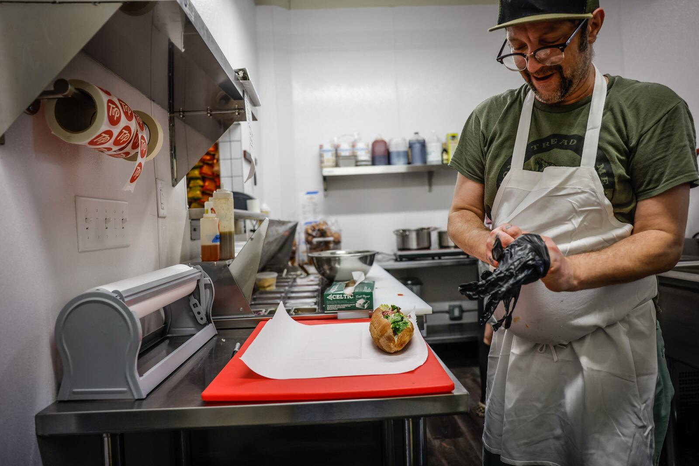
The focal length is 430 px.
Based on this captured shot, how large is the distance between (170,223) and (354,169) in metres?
2.35

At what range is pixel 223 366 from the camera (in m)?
1.03

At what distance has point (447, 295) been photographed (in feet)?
13.3

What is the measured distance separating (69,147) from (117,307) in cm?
40

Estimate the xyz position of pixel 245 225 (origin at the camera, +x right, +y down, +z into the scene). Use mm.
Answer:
(-693, -51, 2842)

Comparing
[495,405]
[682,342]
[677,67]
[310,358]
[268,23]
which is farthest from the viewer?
[268,23]

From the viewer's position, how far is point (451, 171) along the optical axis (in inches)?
158

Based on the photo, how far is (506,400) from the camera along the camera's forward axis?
3.98ft

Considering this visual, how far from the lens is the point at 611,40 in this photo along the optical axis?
155 inches

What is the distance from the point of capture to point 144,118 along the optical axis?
1.11 m

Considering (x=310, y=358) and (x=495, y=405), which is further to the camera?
(x=495, y=405)

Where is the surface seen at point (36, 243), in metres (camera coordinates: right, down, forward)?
(-0.61, 0.02, 0.83)

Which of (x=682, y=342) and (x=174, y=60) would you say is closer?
(x=174, y=60)

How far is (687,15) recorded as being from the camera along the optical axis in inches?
116

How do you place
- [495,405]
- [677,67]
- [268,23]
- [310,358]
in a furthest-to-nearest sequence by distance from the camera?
1. [268,23]
2. [677,67]
3. [495,405]
4. [310,358]

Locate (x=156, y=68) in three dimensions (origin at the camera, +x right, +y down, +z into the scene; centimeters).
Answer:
(-54, -46, 119)

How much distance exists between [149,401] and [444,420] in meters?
2.27

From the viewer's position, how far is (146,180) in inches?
52.0

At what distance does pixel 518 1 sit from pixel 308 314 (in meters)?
1.08

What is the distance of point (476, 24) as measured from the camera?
13.4 feet

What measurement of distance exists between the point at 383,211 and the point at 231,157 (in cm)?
165

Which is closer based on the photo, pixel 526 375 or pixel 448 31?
pixel 526 375

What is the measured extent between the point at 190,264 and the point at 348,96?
3061 mm
